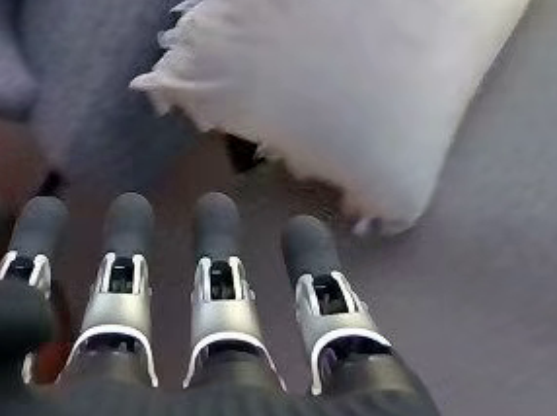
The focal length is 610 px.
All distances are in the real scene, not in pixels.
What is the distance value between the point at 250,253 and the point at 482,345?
37.3cm

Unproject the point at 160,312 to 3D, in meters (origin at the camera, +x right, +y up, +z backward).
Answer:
(-0.219, -0.190, -1.162)

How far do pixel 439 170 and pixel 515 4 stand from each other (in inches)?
8.59

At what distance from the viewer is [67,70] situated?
0.80 m

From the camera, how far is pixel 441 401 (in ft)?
2.58

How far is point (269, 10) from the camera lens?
663 millimetres

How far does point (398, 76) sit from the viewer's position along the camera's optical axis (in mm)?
731

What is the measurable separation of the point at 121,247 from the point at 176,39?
60.8cm

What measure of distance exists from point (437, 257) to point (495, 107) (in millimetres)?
199

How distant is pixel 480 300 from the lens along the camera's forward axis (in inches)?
30.89

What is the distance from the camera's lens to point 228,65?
0.68m

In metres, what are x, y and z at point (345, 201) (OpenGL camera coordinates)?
(0.086, 0.013, -0.859)

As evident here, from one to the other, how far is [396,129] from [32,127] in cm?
50.4

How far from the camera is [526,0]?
2.581ft

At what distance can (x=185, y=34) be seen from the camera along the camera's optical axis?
2.290 feet

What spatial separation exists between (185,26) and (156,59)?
0.229 feet

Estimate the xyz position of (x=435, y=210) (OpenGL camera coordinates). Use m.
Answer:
(0.189, 0.004, -0.839)

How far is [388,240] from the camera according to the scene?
2.853 ft
